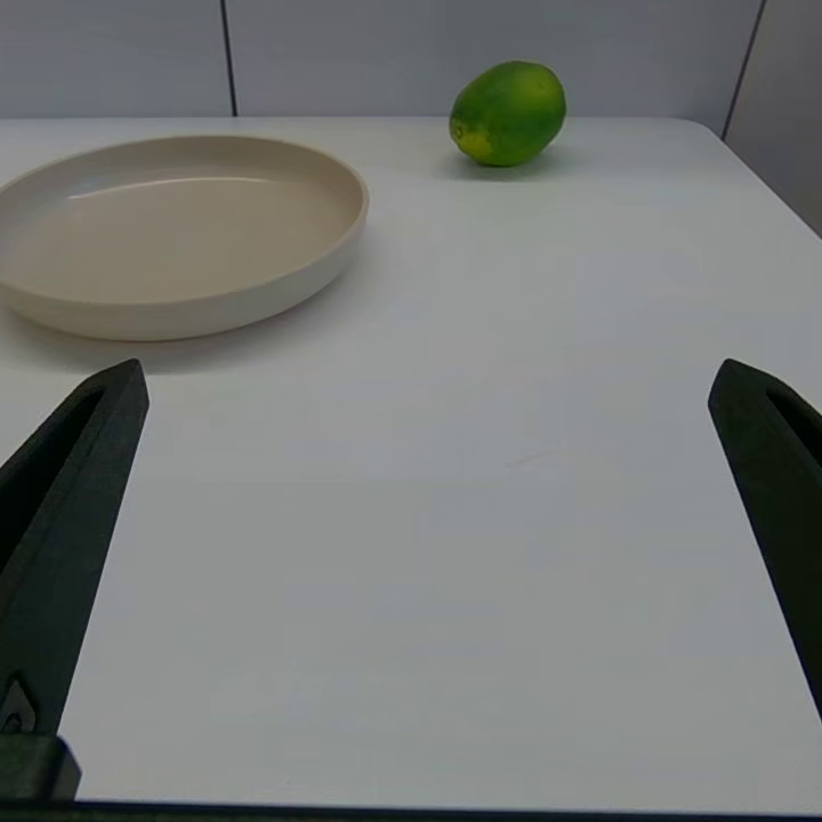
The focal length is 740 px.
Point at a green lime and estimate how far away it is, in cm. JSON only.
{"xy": [507, 114], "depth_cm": 45.4}
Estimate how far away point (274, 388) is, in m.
0.305
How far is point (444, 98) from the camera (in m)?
0.584
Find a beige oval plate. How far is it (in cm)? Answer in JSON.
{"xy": [168, 233], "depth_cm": 41.1}
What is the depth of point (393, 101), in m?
0.586
